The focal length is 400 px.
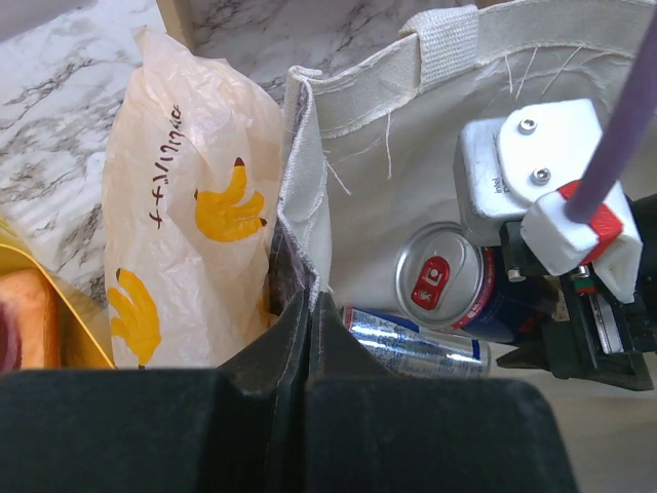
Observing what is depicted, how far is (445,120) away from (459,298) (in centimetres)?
9.5

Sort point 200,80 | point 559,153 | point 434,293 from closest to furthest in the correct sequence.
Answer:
1. point 559,153
2. point 434,293
3. point 200,80

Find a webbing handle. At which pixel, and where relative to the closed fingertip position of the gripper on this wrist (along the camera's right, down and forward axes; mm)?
[447,36], offset (56, -110, 21)

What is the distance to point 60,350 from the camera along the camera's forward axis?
33.0cm

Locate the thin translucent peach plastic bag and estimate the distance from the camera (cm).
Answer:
[185, 206], 22.2 cm

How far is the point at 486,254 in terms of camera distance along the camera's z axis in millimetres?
172

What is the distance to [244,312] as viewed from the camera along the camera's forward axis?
0.27m

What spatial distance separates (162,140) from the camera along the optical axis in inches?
8.58

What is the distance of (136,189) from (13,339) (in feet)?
0.54

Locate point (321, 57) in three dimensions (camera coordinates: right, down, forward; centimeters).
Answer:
(-1.2, -23.6, 48.6)

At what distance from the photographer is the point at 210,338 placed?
0.22 metres

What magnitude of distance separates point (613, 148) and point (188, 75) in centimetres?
21.3

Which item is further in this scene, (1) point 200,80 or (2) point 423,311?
(1) point 200,80

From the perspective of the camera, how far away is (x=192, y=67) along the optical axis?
227 mm

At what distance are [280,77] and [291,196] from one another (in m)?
0.39

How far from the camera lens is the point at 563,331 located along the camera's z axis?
0.16 meters

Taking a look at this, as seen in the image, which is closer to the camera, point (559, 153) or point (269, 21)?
point (559, 153)

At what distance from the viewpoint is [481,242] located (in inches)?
5.72

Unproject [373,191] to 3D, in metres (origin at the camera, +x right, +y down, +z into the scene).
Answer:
(0.026, -0.038, 0.255)
